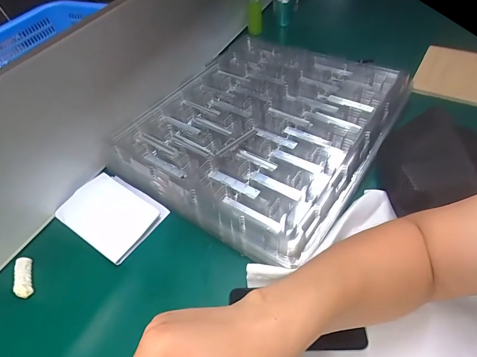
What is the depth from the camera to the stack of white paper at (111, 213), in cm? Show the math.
Edges: (78, 189), (143, 240)
True span across the line of sight ≈ 13.1 cm
Apparent span = √((143 − 78)² + (240 − 189)²) = 83 px
Focal length ≈ 320 px
Depth = focal length × true span ÷ apparent span = 320 × 13.1 ÷ 83 = 50.5 cm
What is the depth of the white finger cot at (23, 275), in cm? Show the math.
Edges: (23, 257), (23, 298)
True span across the line of sight ≈ 5.7 cm
Apparent span = 298 − 257 = 41 px
Depth = focal length × true span ÷ apparent span = 320 × 5.7 ÷ 41 = 44.5 cm
